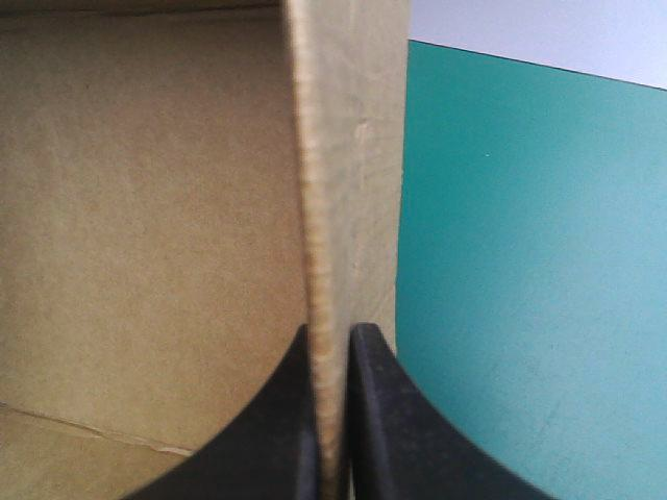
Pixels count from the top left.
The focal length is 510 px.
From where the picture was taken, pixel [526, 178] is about 44.0 centimeters away.
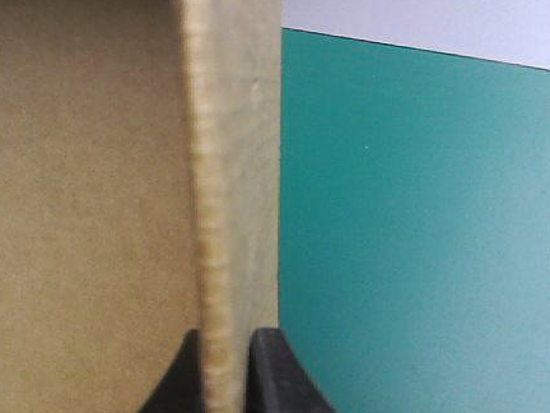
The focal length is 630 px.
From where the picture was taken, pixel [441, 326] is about 43.7 centimeters away.
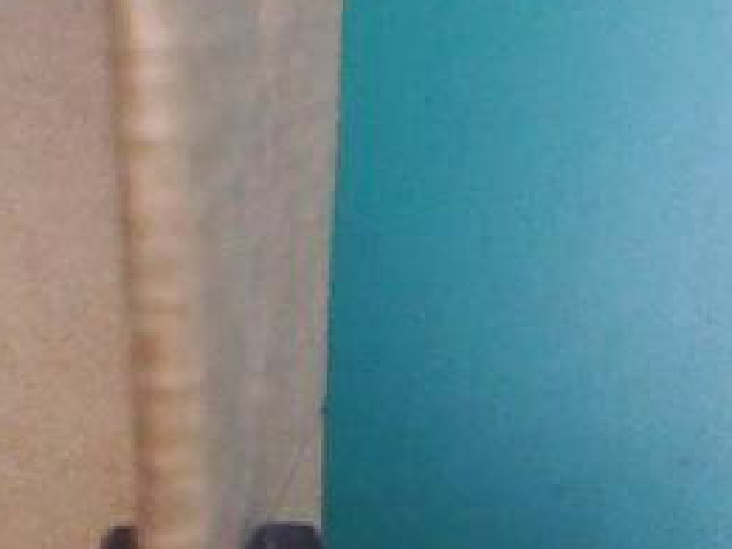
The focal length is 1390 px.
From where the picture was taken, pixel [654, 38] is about 42.0 centimeters away.
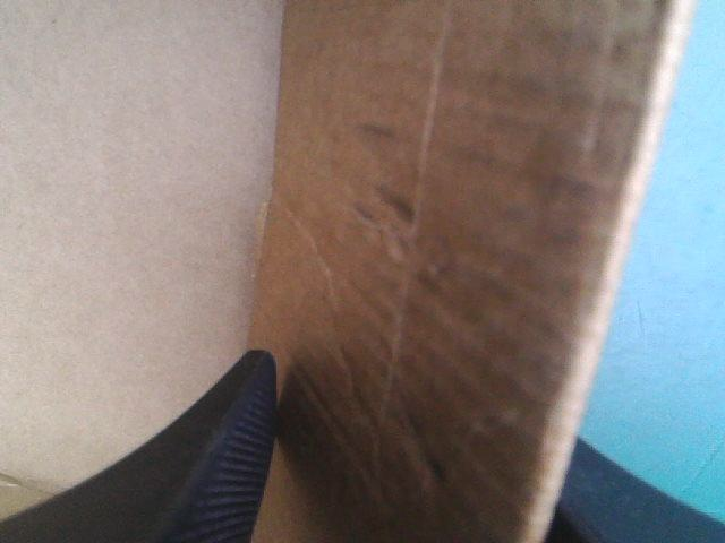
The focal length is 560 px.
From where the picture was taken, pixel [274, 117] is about 16.5 centimeters away.
